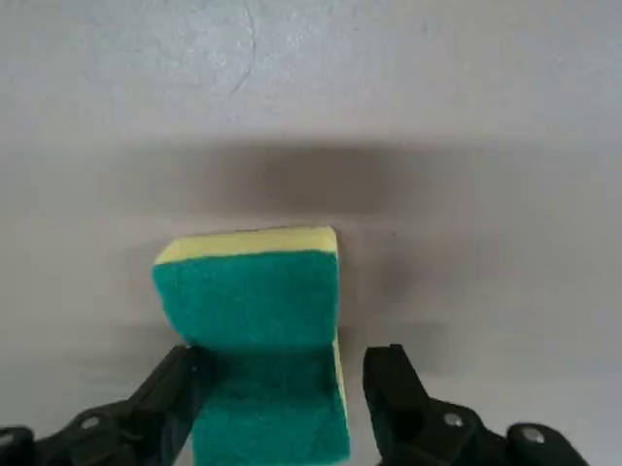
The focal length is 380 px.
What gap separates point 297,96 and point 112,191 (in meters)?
0.081

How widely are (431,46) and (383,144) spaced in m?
0.038

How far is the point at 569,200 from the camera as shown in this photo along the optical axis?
152 mm

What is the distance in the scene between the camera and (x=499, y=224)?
0.506 feet

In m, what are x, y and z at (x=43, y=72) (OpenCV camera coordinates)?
(-0.097, -0.059, 0.134)

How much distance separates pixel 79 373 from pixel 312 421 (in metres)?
0.110

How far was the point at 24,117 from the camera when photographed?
138mm

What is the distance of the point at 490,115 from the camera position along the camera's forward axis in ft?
0.464

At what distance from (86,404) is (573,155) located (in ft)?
0.783

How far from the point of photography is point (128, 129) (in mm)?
140

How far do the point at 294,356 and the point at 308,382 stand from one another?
1.2cm

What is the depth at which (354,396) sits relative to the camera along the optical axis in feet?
0.579

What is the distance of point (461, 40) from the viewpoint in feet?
0.438

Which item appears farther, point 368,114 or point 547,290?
point 547,290

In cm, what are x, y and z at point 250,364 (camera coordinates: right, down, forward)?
(-2.4, 4.9, 14.4)

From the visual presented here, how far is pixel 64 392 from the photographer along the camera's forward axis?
0.570ft

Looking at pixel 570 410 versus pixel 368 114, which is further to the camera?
pixel 570 410

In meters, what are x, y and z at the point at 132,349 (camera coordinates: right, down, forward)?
(-0.081, 0.050, 0.167)

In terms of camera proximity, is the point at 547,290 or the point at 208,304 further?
the point at 547,290

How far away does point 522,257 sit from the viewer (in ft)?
0.521

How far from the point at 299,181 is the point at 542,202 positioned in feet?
0.325
